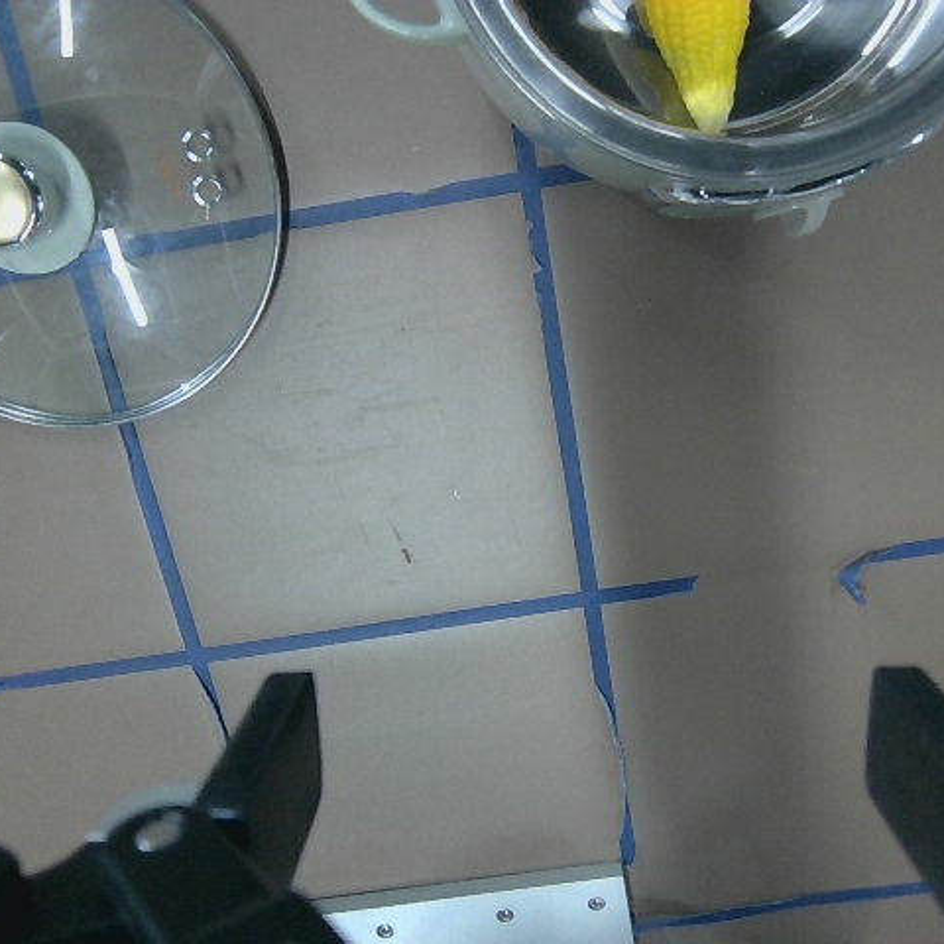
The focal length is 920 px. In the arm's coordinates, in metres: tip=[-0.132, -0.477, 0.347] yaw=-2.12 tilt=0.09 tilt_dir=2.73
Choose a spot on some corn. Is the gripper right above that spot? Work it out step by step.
Corn: pixel (699, 34)
Going straight down, the gripper lands at: (552, 352)
Gap right in the image: about 0.060 m
Gap up in the image: about 0.142 m
Image right, in the arm's axes = (cos(yaw), sin(yaw)) = (cos(-2.12), sin(-2.12)) = (-0.522, -0.853)
Image up, in the arm's axes = (-sin(yaw), cos(yaw)) = (0.853, -0.522)
Move = gap right * image right + gap up * image up = 0.060 * (-0.522, -0.853) + 0.142 * (0.853, -0.522) = (0.090, -0.125) m
Goal = tip + move = (-0.132, -0.477) + (0.090, -0.125) = (-0.042, -0.602) m
Distance to move = sqrt(0.090^2 + (-0.125)^2) = 0.154 m
Lined up (within 0.02 m)? 0.154 >= 0.02, so no
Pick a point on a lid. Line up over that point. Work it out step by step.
Lid: pixel (83, 215)
Going straight down, the gripper lands at: (552, 352)
Gap right in the image: about -0.227 m
Gap up in the image: about 0.077 m
Image right, in the arm's axes = (cos(yaw), sin(yaw)) = (cos(-2.12), sin(-2.12)) = (-0.522, -0.853)
Image up, in the arm's axes = (-sin(yaw), cos(yaw)) = (0.853, -0.522)
Move = gap right * image right + gap up * image up = -0.227 * (-0.522, -0.853) + 0.077 * (0.853, -0.522) = (0.184, 0.153) m
Goal = tip + move = (-0.132, -0.477) + (0.184, 0.153) = (0.052, -0.324) m
Distance to move = sqrt(0.184^2 + 0.153^2) = 0.239 m
Lined up to begin with (within 0.02 m)? 0.239 >= 0.02, so no
